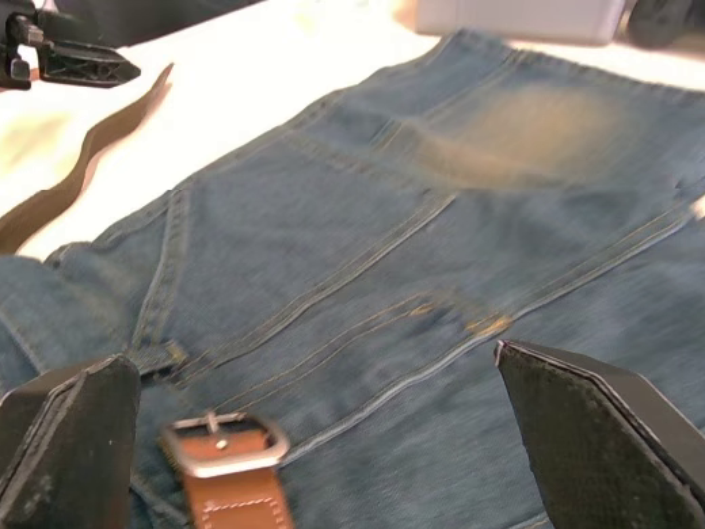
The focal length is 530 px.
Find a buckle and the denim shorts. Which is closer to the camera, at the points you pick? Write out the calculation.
Buckle: at (269, 457), depth ≈ 17.7 cm
Denim shorts: at (326, 284), depth ≈ 27.8 cm
Compare the depths: 17.7 < 27.8
Closer: buckle
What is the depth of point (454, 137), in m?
0.384
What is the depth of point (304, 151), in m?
0.371
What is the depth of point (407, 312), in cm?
25.6
